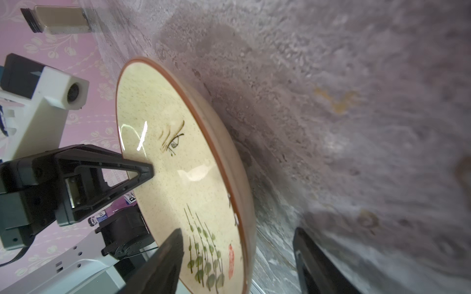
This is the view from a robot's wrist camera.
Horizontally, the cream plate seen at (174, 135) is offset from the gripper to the left.
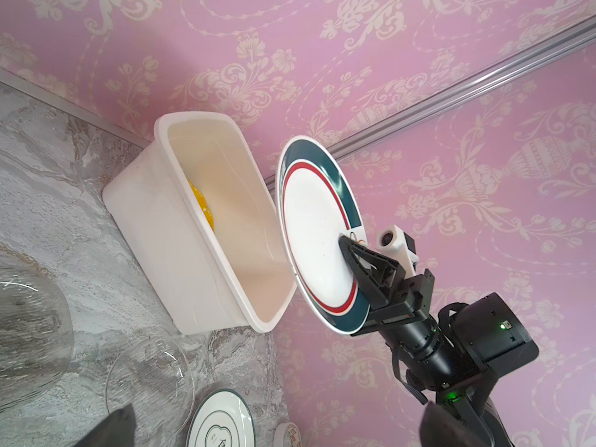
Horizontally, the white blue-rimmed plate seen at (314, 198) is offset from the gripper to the right.
